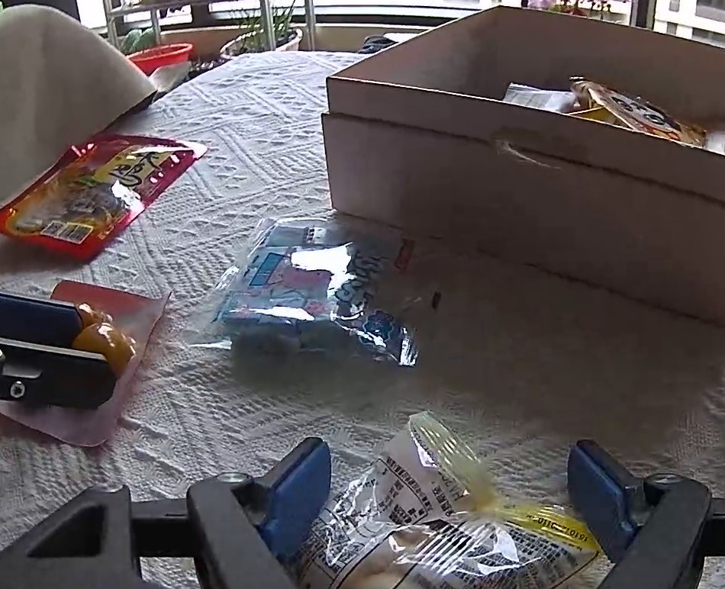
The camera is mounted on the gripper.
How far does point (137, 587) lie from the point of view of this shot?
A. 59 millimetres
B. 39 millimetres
A
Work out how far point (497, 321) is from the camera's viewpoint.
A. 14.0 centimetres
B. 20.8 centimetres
B
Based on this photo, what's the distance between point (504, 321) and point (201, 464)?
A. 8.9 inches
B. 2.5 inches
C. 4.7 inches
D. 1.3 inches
C
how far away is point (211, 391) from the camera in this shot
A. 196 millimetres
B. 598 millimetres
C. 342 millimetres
A
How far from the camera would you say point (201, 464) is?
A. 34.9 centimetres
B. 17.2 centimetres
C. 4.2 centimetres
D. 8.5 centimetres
B
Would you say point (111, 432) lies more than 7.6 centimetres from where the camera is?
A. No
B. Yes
B
